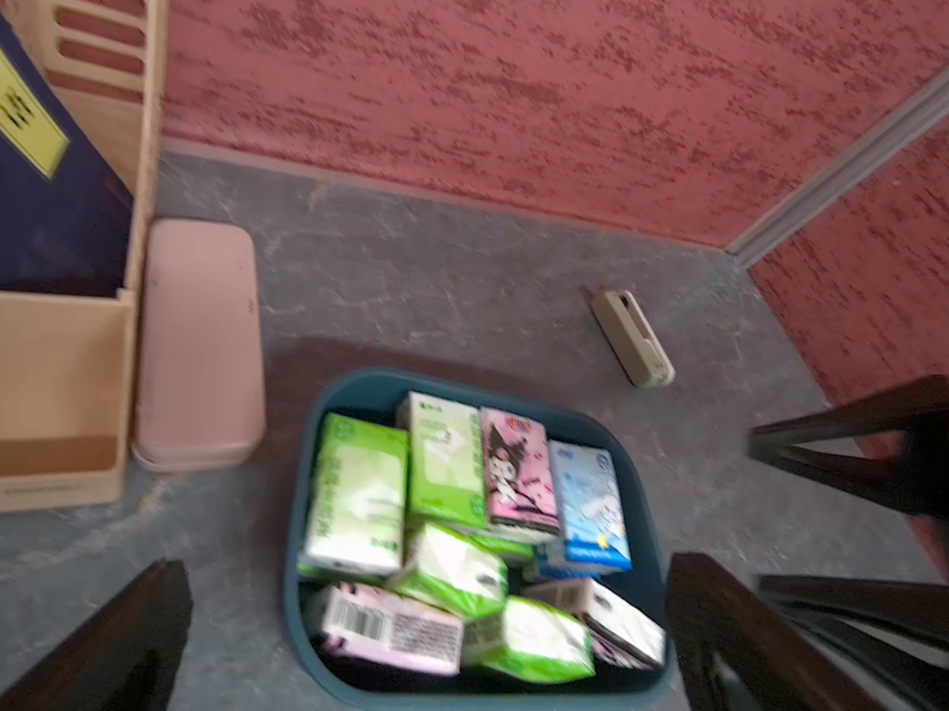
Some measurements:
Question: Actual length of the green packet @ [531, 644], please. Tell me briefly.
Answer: Maybe 67 millimetres.

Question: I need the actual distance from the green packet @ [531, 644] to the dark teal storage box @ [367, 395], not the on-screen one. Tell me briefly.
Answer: Straight line: 156 millimetres.

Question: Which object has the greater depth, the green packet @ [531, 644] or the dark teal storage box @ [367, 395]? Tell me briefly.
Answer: The dark teal storage box is further away.

